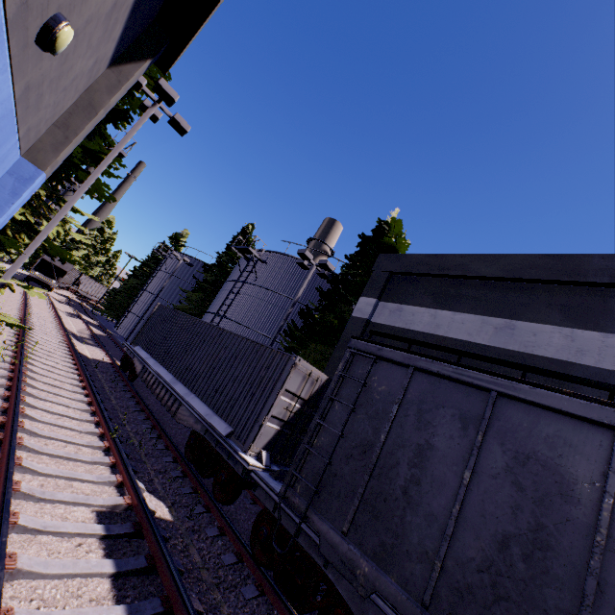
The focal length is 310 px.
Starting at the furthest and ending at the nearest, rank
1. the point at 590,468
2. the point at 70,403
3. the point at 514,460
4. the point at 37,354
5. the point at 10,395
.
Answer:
1. the point at 37,354
2. the point at 70,403
3. the point at 10,395
4. the point at 514,460
5. the point at 590,468

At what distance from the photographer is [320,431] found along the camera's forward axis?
237 inches

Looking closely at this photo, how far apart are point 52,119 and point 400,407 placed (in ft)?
30.8

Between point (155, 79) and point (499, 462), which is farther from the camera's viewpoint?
point (155, 79)

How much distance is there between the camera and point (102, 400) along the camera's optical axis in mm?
10594

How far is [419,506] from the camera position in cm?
441

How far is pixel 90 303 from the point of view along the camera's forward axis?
61250 millimetres

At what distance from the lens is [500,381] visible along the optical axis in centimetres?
455

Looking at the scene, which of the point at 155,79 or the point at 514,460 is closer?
the point at 514,460

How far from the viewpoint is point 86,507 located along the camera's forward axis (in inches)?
206

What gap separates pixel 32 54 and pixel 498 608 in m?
8.47

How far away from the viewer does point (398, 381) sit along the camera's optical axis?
5602 mm

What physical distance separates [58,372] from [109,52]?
33.1 feet

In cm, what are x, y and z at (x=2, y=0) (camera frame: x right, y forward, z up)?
(-258, 260, 260)

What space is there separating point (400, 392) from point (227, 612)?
4.41 metres

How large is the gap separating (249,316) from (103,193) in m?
11.9

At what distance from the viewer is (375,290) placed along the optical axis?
13.9 meters

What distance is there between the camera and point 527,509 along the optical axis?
3729 millimetres

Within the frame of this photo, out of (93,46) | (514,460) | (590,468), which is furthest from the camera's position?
(93,46)

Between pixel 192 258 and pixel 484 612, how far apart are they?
39142 mm

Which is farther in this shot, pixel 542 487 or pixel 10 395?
pixel 10 395

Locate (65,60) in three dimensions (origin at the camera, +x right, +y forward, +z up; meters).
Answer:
(-3.78, 4.81, 3.87)

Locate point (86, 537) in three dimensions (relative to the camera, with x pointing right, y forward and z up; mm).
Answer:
(-3317, 4625, -3462)
